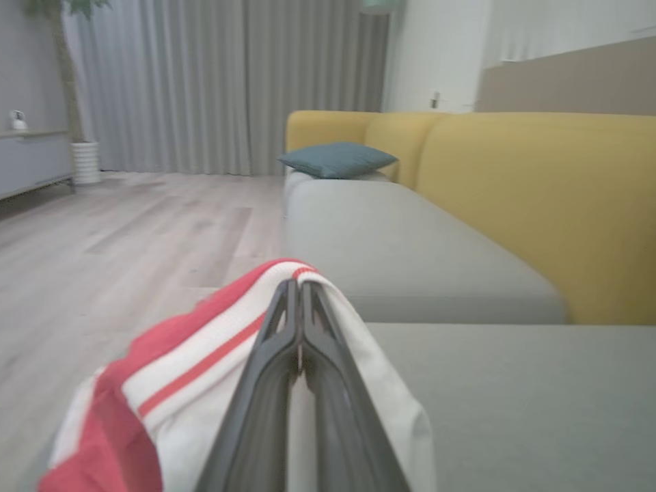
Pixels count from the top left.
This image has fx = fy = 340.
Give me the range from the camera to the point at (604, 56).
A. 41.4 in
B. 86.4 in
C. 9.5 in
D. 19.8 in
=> A
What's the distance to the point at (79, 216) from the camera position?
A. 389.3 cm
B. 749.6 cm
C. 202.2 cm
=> C
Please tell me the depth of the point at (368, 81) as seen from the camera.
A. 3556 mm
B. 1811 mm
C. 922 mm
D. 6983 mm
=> A
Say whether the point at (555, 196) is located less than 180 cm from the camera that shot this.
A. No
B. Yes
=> B
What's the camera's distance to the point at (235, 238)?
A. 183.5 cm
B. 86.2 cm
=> A
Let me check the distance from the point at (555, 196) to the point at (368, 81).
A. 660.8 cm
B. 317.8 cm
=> B
